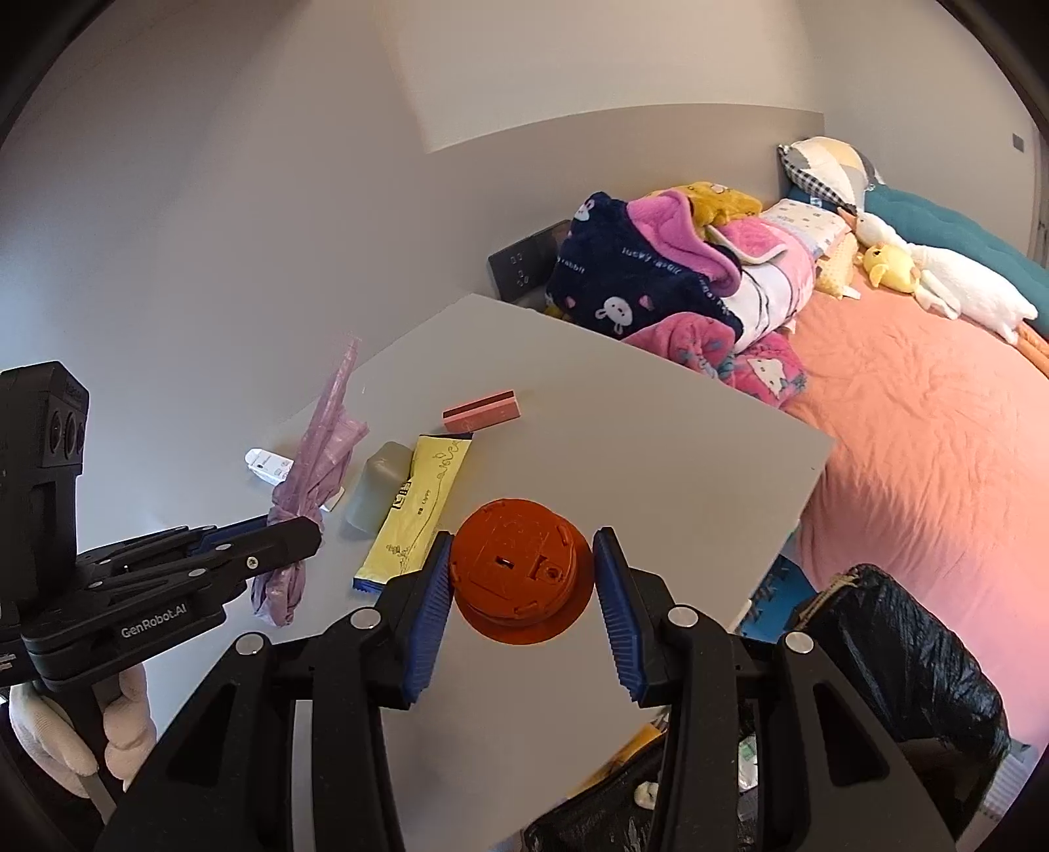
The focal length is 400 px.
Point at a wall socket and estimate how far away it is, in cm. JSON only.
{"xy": [522, 267], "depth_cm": 57.8}
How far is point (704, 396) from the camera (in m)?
0.309
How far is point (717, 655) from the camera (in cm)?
6.3
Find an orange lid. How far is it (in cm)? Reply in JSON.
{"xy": [522, 566], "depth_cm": 10.3}
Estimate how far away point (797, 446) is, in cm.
25.2
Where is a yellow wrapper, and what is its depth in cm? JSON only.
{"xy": [406, 537], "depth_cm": 26.1}
